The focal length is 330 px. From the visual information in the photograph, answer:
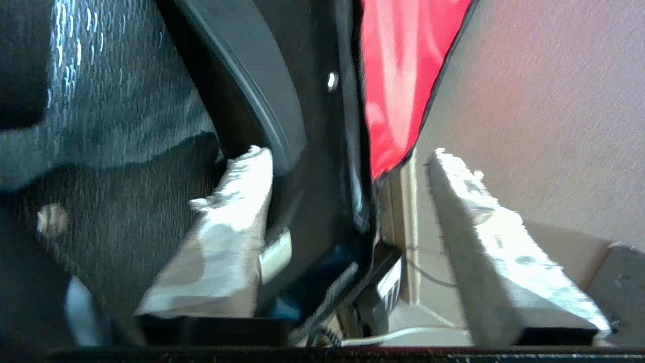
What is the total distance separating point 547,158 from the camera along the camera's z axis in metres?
0.35

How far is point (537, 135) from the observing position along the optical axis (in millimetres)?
339

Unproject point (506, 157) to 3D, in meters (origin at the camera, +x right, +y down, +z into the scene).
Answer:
(0.213, -0.030, 0.376)

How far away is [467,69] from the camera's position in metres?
0.34

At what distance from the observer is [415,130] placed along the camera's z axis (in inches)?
13.98

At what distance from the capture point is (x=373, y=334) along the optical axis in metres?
0.59

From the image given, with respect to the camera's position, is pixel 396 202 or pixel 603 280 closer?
pixel 603 280

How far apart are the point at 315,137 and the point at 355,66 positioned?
2.12 inches

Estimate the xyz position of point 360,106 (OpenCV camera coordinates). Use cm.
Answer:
(2.6, -5.3, 22.3)

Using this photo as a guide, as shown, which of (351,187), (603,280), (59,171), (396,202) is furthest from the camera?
(396,202)

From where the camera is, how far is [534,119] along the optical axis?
1.083 feet

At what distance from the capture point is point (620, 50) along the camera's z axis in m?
0.26

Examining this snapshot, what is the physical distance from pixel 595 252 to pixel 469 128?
8.11 inches

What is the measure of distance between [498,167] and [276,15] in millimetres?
335

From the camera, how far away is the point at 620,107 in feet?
0.92

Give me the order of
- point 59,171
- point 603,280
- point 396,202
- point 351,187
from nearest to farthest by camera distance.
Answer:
point 59,171 < point 351,187 < point 603,280 < point 396,202

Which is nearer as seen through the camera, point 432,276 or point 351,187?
point 351,187

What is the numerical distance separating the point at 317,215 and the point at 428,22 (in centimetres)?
19.1

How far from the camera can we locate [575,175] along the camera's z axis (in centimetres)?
33.8

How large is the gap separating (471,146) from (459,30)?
140 millimetres

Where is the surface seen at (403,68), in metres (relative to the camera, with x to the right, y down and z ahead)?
(0.069, -0.099, 0.279)

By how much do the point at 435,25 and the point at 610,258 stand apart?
332mm
